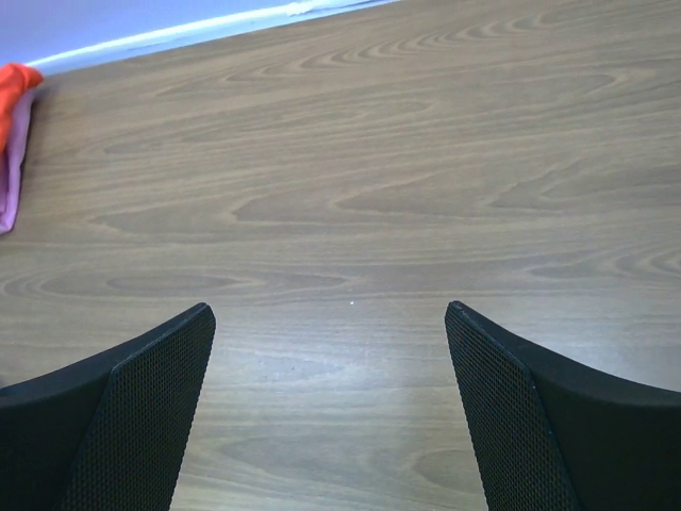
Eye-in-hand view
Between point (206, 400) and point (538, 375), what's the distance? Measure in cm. 33.4 cm.
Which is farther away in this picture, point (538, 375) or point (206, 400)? Point (206, 400).
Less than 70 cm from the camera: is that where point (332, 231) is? Yes.
